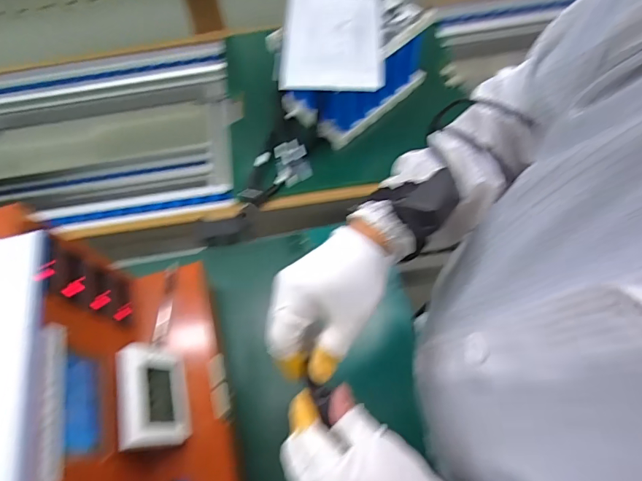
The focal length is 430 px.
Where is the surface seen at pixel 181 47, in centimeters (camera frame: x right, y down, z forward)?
(-34.5, -47.5, 103.2)

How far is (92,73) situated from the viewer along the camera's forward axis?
1.019 meters

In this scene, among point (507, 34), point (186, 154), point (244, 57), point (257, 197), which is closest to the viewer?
point (257, 197)

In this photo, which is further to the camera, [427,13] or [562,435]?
[427,13]

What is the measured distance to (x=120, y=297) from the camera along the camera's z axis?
1.933ft

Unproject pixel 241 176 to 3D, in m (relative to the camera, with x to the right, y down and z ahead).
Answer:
(-0.163, -0.129, 0.858)

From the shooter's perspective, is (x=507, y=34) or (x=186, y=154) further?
(x=186, y=154)

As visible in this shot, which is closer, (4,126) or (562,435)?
(562,435)

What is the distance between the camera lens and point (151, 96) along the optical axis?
1047 mm

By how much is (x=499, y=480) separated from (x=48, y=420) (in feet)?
1.273

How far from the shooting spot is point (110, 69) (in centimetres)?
102.6

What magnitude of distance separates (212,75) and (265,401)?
78.7cm

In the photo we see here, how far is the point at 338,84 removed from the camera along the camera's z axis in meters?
0.683

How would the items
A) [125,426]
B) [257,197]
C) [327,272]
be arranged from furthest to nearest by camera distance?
[257,197], [125,426], [327,272]

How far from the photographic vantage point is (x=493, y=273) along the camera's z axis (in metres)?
0.319

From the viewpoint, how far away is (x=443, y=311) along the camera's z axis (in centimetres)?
40.1

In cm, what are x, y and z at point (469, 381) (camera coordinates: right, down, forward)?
(10.7, 10.2, 31.7)

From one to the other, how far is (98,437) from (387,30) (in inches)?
29.67

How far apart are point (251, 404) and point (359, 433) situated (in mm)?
385

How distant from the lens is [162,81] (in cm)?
103.5

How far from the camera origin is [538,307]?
0.860 ft

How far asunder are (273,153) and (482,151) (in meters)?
0.459

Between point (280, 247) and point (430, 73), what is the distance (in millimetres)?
488
